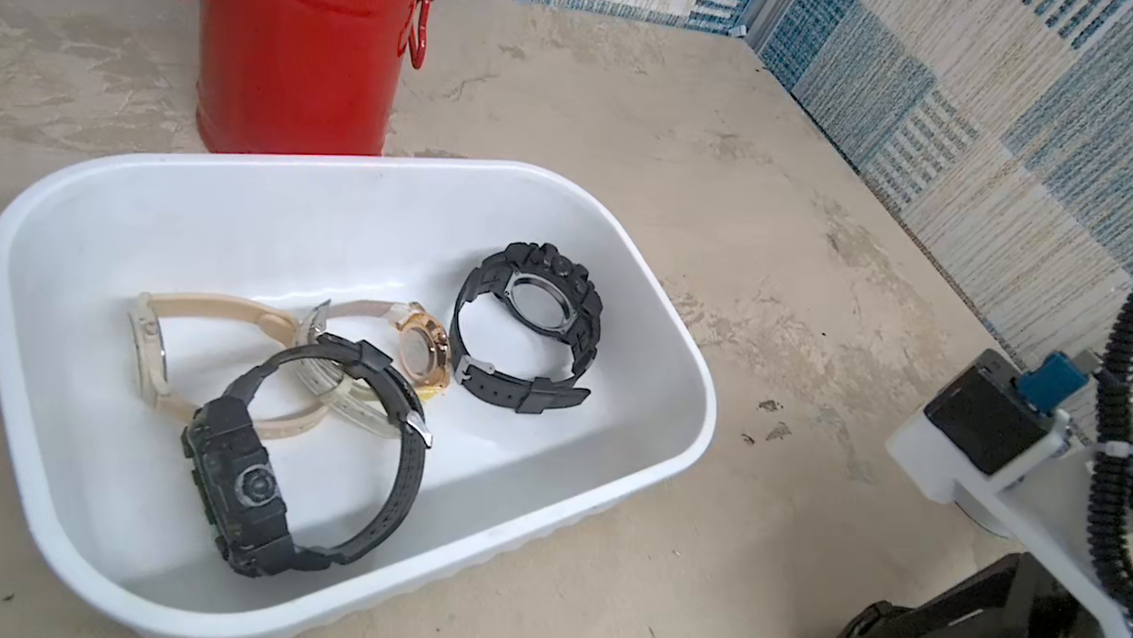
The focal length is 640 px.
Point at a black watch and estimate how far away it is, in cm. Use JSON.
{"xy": [233, 475], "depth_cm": 18.9}
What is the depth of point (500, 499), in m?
0.278
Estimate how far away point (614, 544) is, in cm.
29.3
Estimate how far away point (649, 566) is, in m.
0.296
